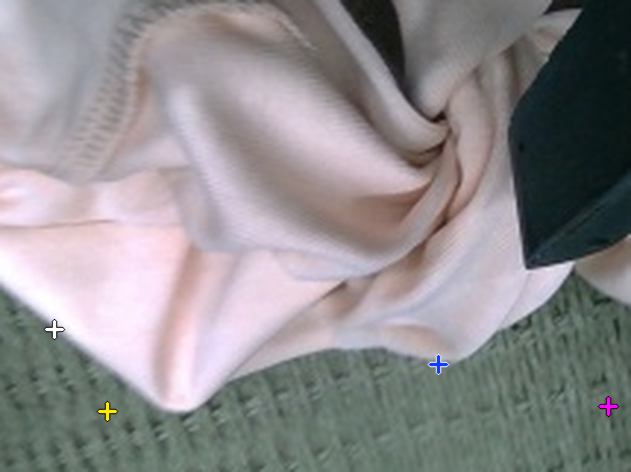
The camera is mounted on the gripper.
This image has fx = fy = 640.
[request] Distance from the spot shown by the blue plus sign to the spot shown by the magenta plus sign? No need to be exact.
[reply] 2 inches
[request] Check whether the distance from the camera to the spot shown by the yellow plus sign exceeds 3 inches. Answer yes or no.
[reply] yes
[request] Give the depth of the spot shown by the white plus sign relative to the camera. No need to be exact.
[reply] 8 inches
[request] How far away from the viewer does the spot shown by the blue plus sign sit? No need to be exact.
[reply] 8 inches
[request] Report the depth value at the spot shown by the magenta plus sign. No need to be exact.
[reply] 8 inches
